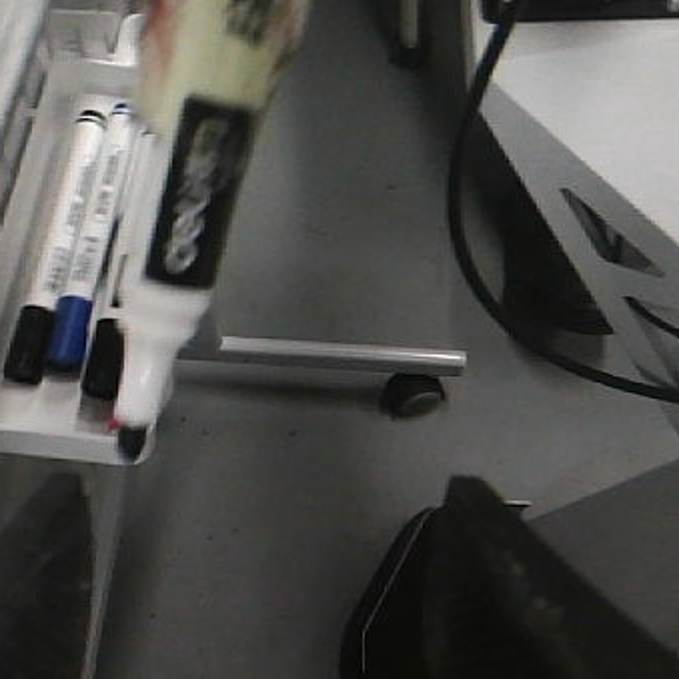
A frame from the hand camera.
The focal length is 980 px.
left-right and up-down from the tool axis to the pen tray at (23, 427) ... Left: 4 in, then down: 5 in.
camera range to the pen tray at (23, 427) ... 16 in.
